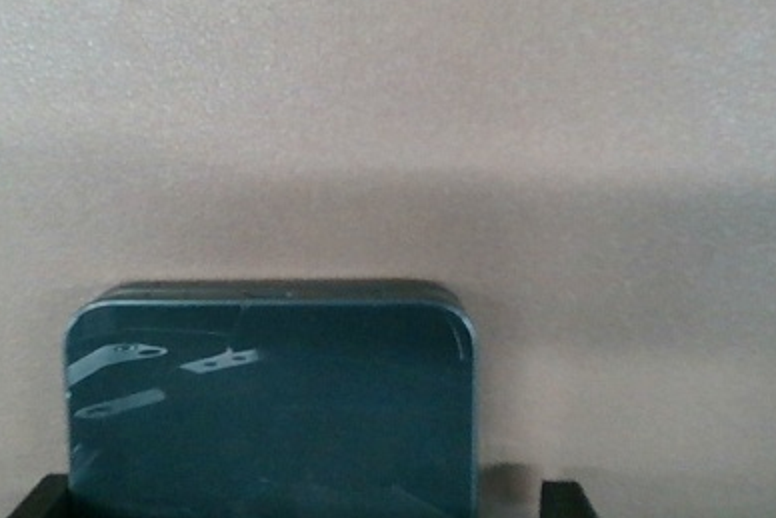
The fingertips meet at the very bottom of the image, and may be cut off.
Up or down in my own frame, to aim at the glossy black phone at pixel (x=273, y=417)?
up
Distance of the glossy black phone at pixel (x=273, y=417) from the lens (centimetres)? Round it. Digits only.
14
